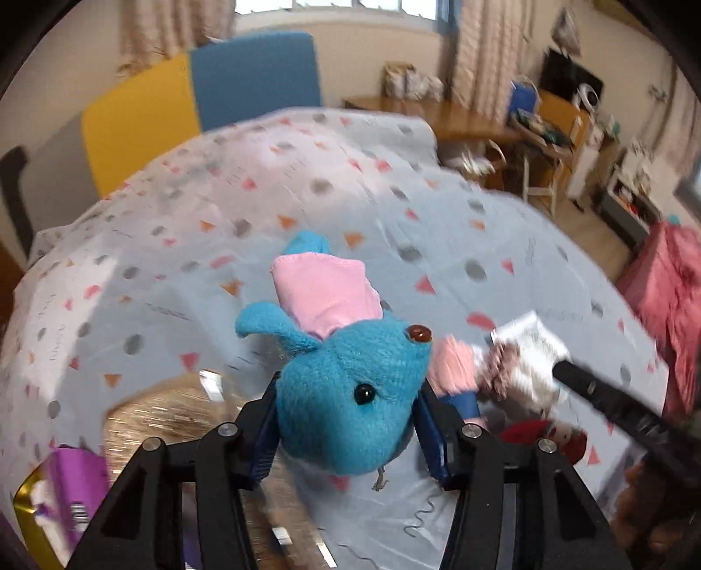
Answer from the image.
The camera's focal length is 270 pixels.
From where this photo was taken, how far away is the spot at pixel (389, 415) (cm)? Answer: About 8.7 centimeters.
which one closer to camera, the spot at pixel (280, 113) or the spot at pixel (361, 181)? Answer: The spot at pixel (361, 181).
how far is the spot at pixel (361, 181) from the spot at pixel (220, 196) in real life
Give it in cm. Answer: About 25.5 centimeters.
